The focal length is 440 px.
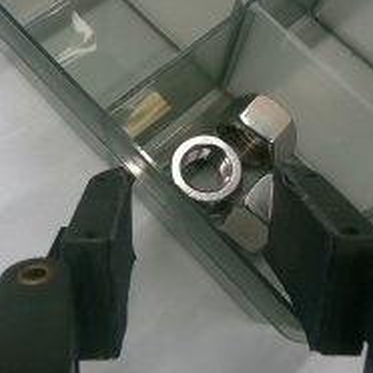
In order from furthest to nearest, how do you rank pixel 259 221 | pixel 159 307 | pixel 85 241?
pixel 159 307
pixel 259 221
pixel 85 241

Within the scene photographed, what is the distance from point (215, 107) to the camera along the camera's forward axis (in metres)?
0.144

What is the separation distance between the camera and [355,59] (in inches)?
6.15

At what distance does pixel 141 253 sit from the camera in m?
0.129

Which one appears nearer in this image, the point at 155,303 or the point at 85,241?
the point at 85,241

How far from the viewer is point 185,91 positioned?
0.126 meters

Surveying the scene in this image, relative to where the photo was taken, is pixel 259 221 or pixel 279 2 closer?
pixel 259 221

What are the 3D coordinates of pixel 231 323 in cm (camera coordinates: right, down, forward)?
(1.3, 3.9, 12.6)

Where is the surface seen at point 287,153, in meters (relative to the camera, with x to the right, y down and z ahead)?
(0.029, -0.009, 0.124)

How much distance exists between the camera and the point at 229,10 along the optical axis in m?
0.117

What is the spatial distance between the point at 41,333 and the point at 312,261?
0.046 m

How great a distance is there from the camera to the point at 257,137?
12.1 centimetres

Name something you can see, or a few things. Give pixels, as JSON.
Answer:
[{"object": "box wall", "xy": [75, 99]}]

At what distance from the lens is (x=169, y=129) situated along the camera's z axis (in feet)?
0.460

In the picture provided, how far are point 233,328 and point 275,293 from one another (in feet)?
0.176

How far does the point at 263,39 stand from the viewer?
11.4cm

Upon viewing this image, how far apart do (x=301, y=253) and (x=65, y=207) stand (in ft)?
0.254

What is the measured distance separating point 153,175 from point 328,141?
0.062 meters
